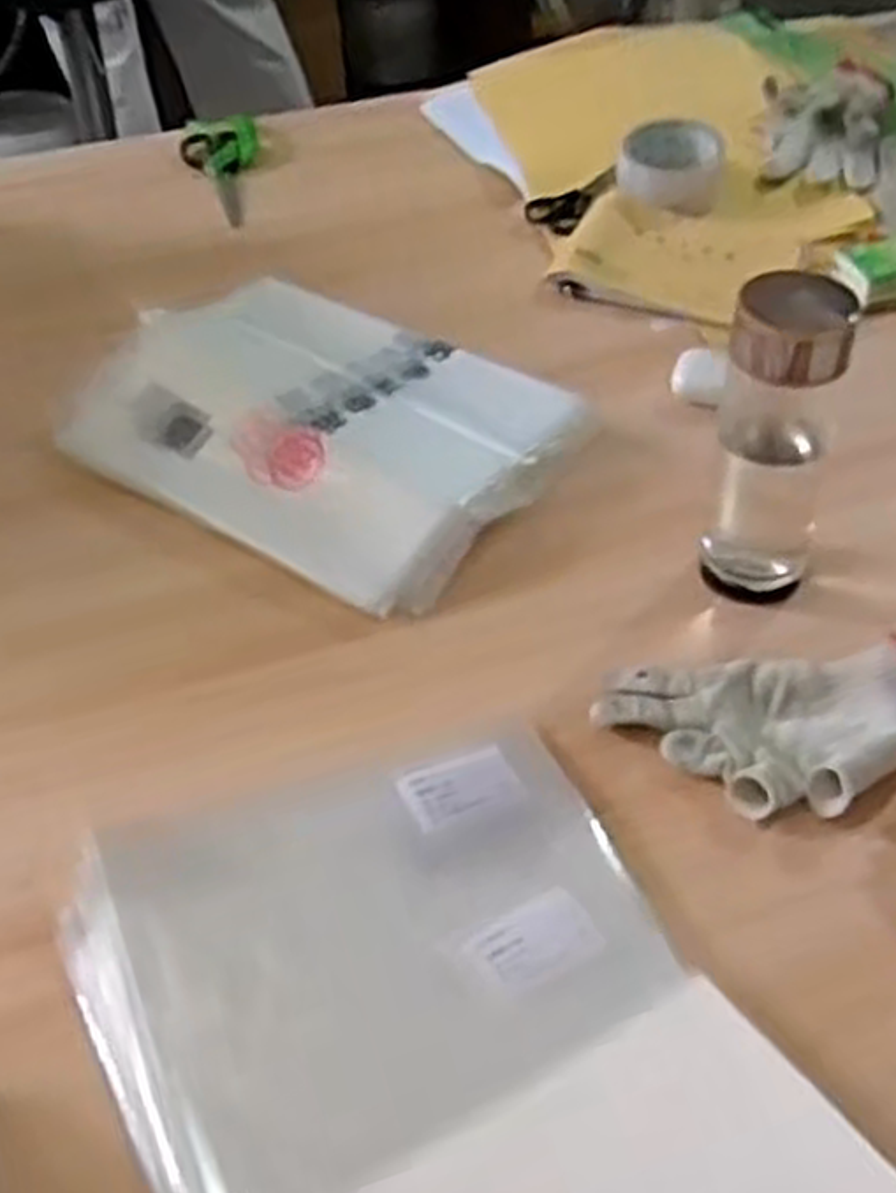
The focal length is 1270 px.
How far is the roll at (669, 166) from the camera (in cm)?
108.4
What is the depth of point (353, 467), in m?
0.85
